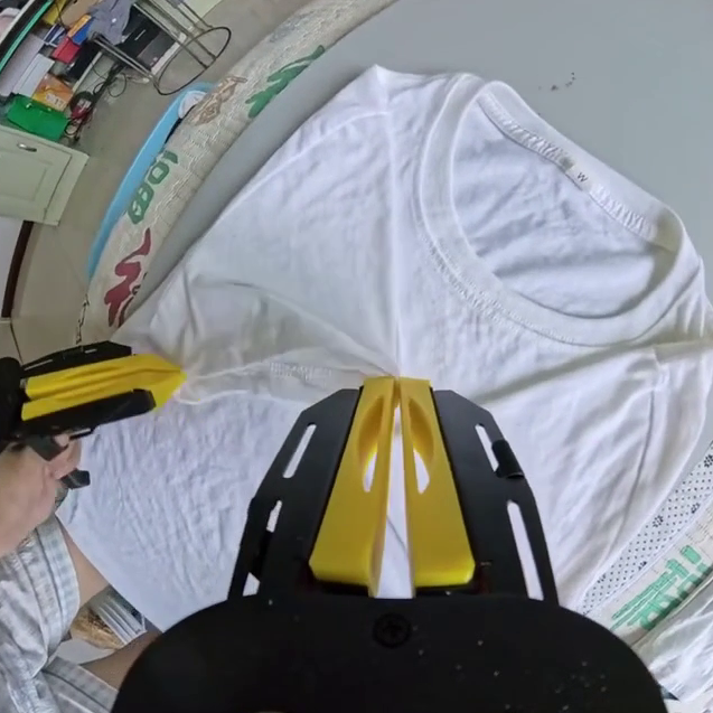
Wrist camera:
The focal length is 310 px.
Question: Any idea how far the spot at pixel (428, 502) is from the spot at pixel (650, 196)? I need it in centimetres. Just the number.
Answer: 21.8

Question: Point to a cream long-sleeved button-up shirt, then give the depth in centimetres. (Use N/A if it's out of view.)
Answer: N/A

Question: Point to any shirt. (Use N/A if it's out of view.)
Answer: (395, 213)

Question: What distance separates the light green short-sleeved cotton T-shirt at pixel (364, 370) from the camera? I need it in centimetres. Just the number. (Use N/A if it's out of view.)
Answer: N/A

